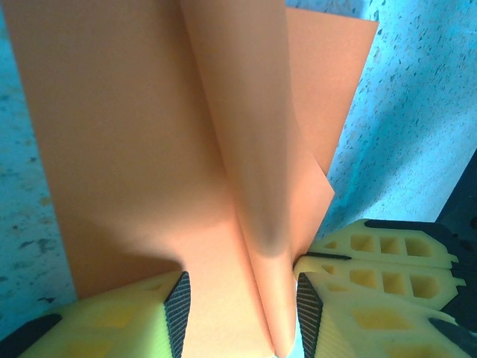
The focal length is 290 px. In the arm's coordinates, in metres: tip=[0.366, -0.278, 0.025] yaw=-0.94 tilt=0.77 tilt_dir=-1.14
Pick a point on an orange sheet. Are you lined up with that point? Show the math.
Orange sheet: pixel (146, 206)
Where the gripper would land if lowered vertically: (218, 262)
Gap right in the image ≈ -0.018 m
Gap up in the image ≈ 0.036 m
Image right, in the arm's axes = (cos(yaw), sin(yaw)) = (cos(-0.94), sin(-0.94)) = (0.590, -0.808)
Image up, in the arm's axes = (-sin(yaw), cos(yaw)) = (0.808, 0.590)
Move = gap right × image right + gap up × image up = -0.018 × (0.590, -0.808) + 0.036 × (0.808, 0.590) = (0.018, 0.036) m
Target = tip + move = (0.366, -0.278) + (0.018, 0.036) = (0.384, -0.242) m
Distance to move = √(0.018² + 0.036²) = 0.040 m
Lined up (within 0.02 m)? 0.040 ≥ 0.02, so no
